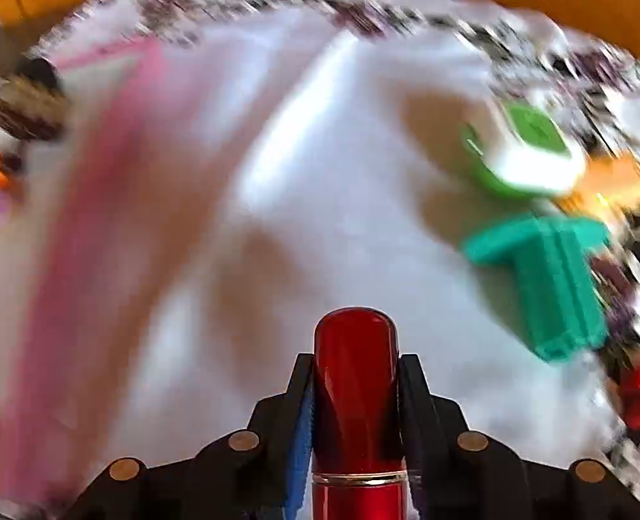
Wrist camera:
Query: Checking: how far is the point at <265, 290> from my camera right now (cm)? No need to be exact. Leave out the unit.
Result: 18
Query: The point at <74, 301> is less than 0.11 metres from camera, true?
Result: no
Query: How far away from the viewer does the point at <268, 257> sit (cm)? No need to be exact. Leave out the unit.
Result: 19
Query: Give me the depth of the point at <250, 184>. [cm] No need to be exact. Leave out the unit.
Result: 21
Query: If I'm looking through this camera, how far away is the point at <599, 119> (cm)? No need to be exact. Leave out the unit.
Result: 22
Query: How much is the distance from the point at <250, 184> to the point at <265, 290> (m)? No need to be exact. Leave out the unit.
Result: 0.06
